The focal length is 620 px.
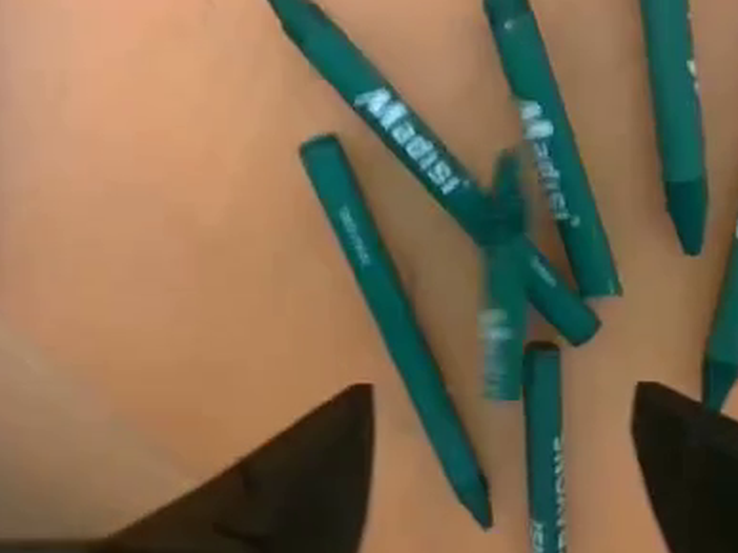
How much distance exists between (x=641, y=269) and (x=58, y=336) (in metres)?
0.122

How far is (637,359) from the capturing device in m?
0.120

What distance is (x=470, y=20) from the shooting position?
0.111 m

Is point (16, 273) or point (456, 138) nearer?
point (456, 138)

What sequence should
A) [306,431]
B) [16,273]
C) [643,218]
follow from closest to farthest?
1. [306,431]
2. [643,218]
3. [16,273]

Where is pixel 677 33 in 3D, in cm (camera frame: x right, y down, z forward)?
(5.2, -4.1, 10.0)

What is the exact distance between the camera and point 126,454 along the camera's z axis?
0.471 feet

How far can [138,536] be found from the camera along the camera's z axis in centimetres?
5.9

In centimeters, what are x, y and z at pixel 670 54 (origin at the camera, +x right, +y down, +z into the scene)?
(5.1, -3.8, 10.0)

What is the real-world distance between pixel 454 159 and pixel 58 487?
117 millimetres

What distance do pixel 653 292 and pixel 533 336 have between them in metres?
0.025

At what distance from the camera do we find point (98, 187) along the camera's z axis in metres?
0.130

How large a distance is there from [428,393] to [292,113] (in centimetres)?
6.0

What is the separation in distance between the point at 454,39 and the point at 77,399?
10.9cm

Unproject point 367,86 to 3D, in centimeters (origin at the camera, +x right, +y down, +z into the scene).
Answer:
(0.0, -3.2, 10.8)

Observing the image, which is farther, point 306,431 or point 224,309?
point 224,309

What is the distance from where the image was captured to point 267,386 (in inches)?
5.29

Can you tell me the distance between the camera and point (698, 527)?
0.077 m

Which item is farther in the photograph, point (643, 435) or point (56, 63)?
point (56, 63)

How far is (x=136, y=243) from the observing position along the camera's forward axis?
0.431 feet

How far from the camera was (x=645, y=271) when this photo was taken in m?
0.116

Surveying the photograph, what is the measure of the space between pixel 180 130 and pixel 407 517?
0.094m

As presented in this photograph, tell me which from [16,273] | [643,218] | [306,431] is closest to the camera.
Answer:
[306,431]
